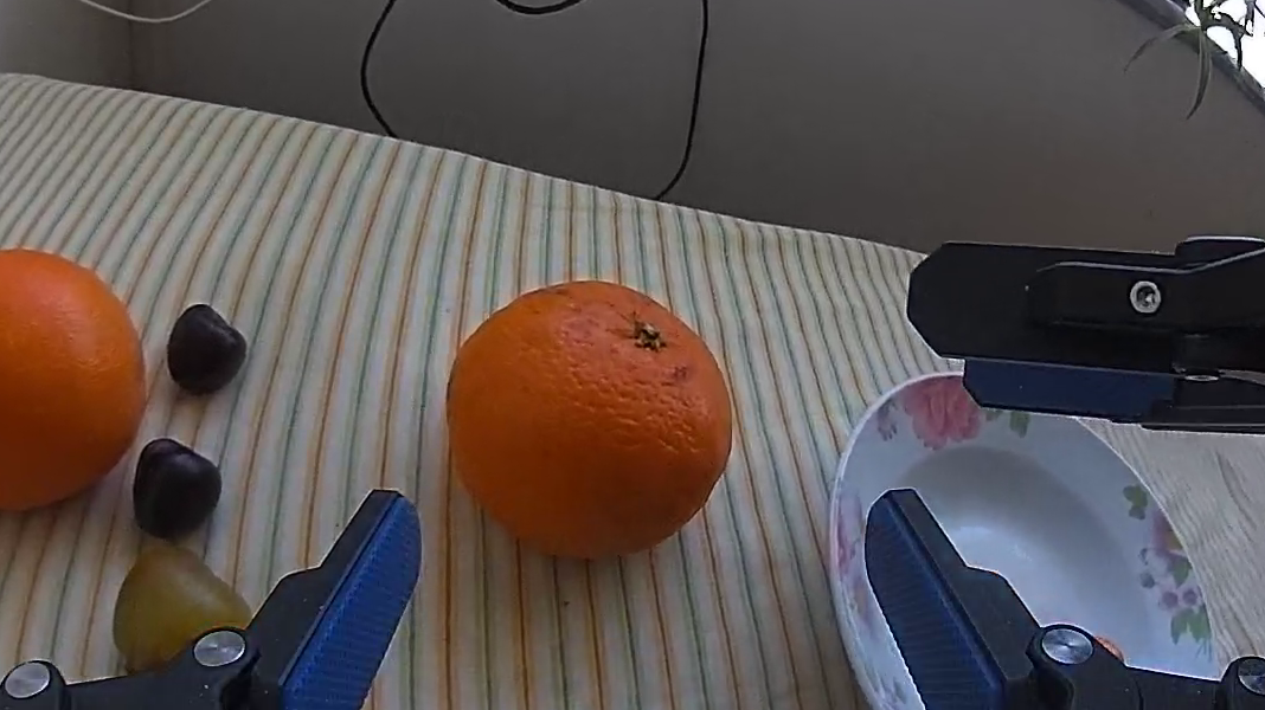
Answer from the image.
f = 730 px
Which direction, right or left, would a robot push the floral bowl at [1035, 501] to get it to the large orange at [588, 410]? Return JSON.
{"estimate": "left"}

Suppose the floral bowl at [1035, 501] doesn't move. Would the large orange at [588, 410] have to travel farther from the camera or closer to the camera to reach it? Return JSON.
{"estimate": "farther"}

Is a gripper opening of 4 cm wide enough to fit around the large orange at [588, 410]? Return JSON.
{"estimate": false}

